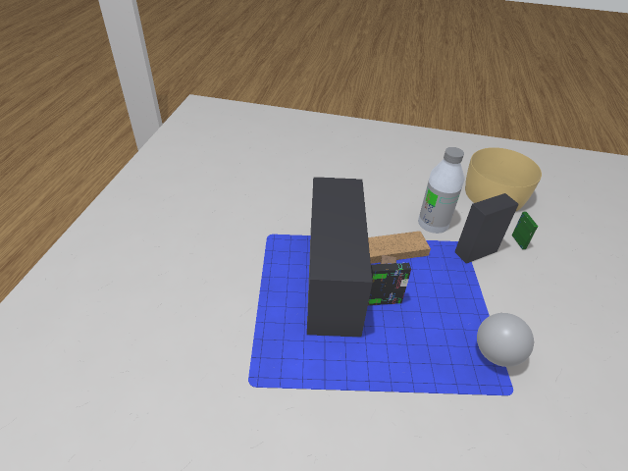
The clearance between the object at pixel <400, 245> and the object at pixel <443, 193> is 0.027 metres.
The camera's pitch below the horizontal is 43°.
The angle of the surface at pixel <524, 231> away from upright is 0°.
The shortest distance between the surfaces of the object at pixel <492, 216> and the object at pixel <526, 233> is 0.048 metres.
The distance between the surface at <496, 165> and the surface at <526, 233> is 0.211 metres.
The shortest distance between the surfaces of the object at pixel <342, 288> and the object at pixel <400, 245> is 0.010 metres.
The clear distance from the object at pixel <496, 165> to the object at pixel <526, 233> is 0.054 metres.
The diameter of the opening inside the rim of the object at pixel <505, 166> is 0.129 metres.
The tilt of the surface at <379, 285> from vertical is 0°.
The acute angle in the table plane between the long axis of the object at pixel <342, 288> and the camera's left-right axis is 89°.
